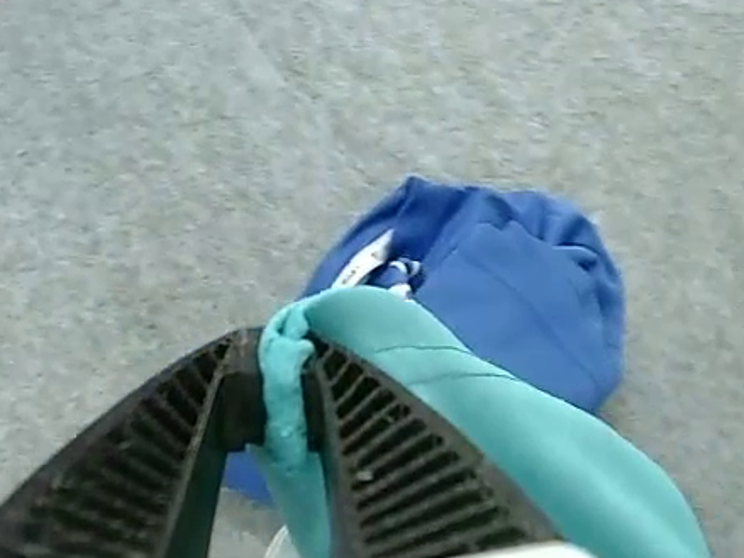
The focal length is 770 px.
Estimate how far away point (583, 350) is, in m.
0.317
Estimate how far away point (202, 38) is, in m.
0.438
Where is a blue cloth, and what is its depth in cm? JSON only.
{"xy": [514, 270], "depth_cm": 33.1}
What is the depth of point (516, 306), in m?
0.322
